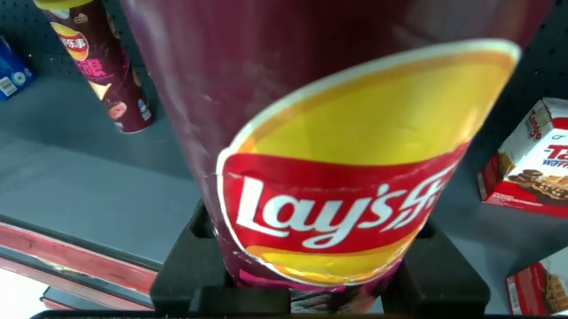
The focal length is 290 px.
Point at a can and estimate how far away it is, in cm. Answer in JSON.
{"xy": [82, 23], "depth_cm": 32.7}
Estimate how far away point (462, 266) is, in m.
0.077
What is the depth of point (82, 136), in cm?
44.9
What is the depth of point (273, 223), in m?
0.055
